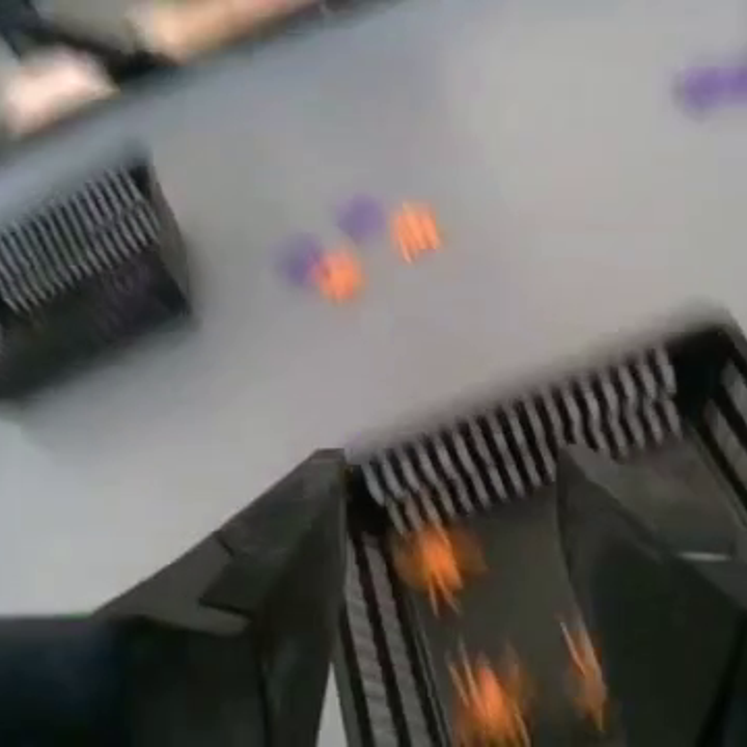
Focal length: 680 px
What is the distance between the camera and the orange spider near column 494, row 694, in inches?
8.3
Before grasping the orange spider near column 494, row 694, what lateral and vertical alignment move is needed, in inches? Count right and down as positive.
0.9, 4.4
